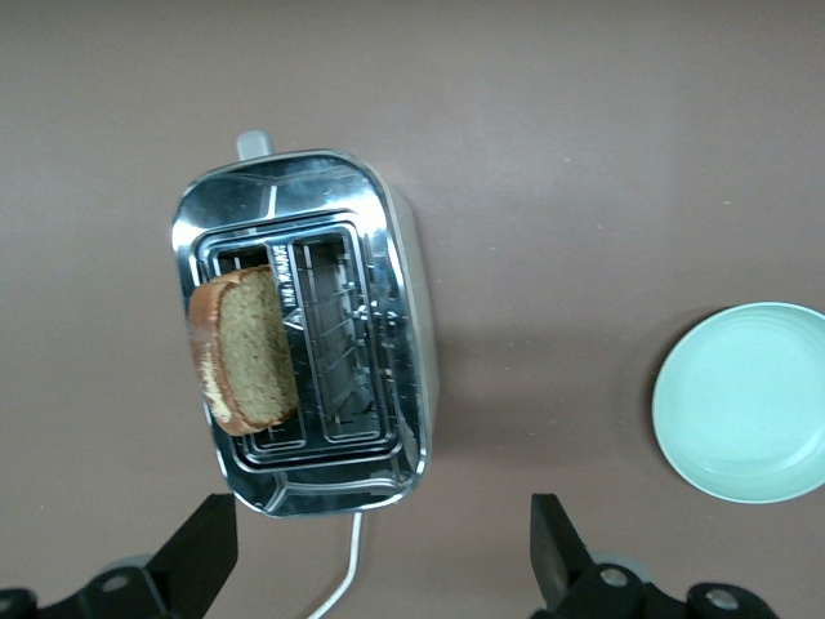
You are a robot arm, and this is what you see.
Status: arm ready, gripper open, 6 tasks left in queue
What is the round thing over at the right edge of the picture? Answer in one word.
Plate
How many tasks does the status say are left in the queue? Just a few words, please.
6 tasks
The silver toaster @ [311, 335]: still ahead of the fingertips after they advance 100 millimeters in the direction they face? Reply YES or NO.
YES
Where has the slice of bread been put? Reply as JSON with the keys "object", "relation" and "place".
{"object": "slice of bread", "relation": "in", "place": "left slot of the toaster"}
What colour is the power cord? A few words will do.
White
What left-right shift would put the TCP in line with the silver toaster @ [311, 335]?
left 61 millimeters
